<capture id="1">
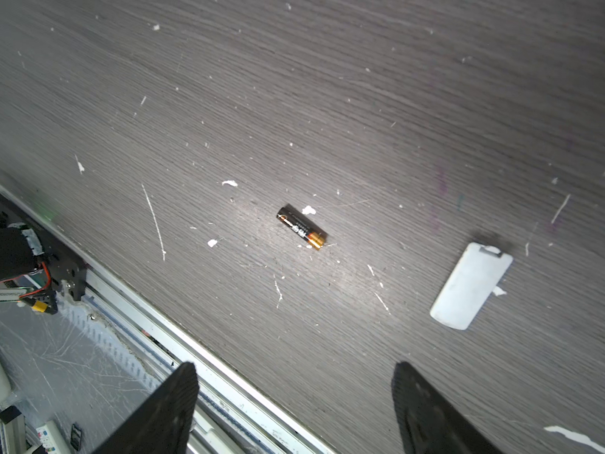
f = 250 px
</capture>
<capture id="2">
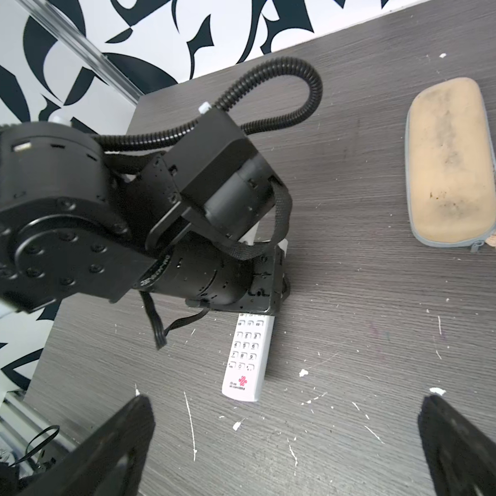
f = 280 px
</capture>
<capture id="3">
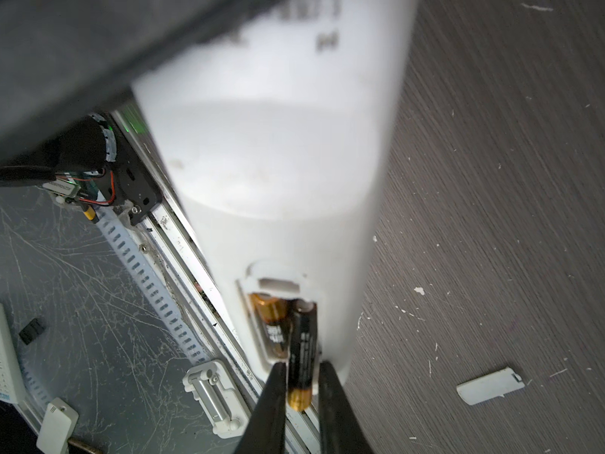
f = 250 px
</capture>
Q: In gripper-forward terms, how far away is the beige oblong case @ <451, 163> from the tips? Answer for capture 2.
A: 22 centimetres
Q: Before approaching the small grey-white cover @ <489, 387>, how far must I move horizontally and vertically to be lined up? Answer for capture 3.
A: right by 20 centimetres, then down by 18 centimetres
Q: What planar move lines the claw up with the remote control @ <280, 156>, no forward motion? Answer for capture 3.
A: left by 0 centimetres, then up by 8 centimetres
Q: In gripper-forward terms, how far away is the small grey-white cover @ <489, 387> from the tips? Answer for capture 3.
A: 11 centimetres
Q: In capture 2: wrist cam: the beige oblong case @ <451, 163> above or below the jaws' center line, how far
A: up by 4 centimetres
